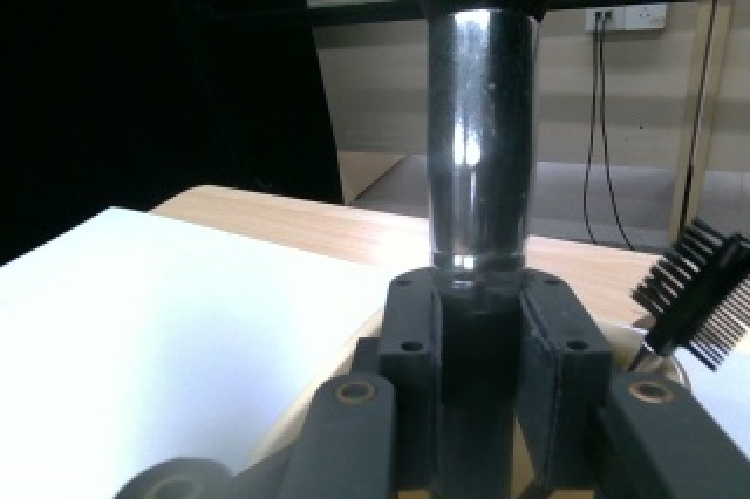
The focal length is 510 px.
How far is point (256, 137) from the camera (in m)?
1.242
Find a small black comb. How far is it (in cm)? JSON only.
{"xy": [718, 279], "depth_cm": 10.3}
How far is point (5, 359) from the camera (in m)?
0.342
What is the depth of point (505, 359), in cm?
9.0
